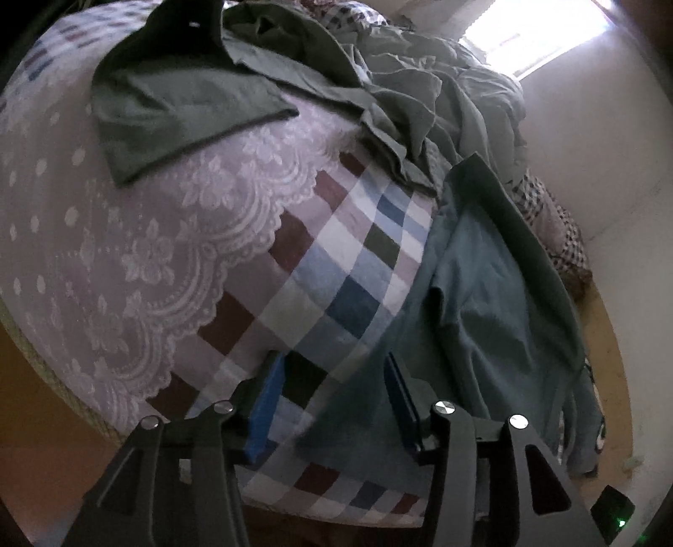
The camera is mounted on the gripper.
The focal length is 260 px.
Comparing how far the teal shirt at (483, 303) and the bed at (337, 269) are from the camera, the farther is the teal shirt.
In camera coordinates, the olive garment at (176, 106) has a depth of 9.2 cm.
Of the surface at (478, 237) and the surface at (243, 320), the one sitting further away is the surface at (478, 237).
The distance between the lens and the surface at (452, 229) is 22.1 cm.
